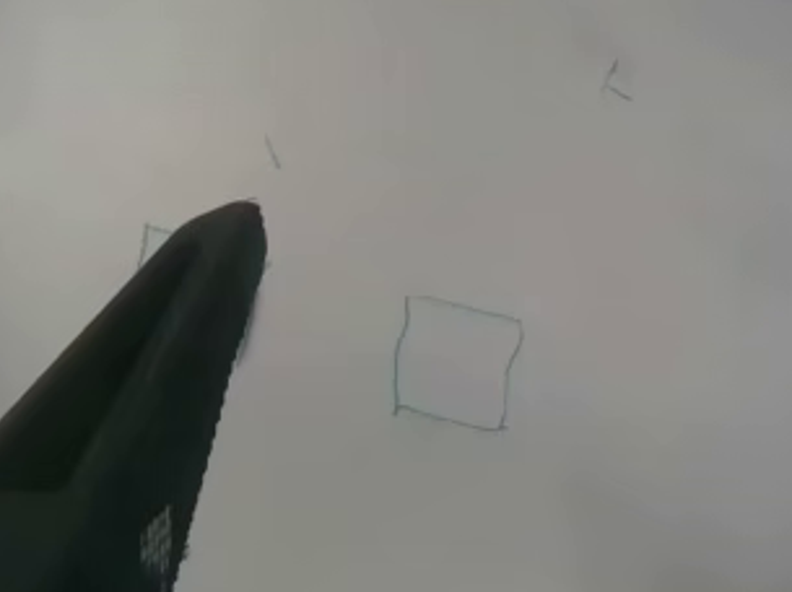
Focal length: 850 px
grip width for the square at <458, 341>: 1.9 inches
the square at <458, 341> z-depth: 13.9 inches
